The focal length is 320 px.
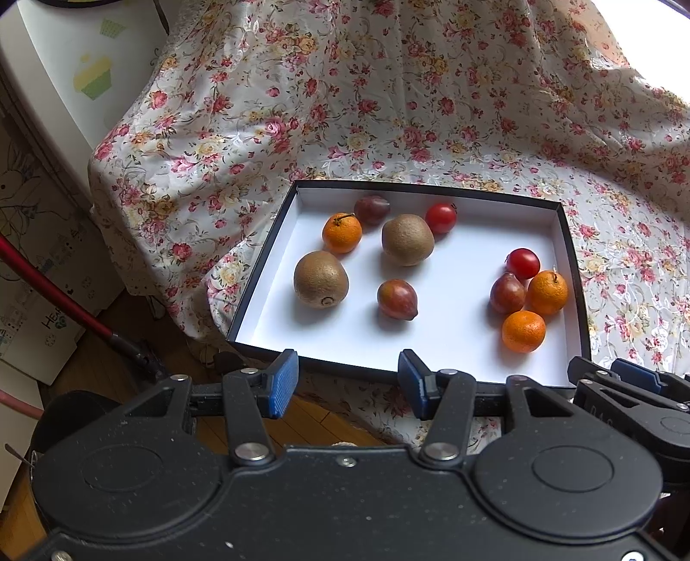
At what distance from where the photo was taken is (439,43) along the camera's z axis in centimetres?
34.8

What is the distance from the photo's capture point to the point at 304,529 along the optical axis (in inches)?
1.60

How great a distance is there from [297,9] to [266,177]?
9.01 inches

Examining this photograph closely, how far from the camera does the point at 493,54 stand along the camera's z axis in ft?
1.148

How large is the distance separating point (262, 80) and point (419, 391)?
36.9cm

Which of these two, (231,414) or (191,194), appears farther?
(191,194)

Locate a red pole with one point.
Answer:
(56, 297)

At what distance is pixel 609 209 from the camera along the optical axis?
340 millimetres

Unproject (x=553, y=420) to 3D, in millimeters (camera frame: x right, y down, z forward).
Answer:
(51, 35, 63)

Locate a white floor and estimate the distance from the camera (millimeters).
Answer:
(436, 345), 282 millimeters

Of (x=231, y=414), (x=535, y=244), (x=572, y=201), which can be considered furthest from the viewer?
(x=572, y=201)

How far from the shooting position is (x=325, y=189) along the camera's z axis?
1.230 ft

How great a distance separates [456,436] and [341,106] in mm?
445

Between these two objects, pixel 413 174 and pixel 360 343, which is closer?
pixel 360 343

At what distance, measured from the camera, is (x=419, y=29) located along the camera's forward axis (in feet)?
1.099

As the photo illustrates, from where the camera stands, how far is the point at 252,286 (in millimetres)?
306

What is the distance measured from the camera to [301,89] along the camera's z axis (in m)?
0.339

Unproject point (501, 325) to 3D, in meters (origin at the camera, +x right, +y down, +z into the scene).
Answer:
(0.146, 0.042, 0.280)

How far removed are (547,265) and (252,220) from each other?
0.359 metres
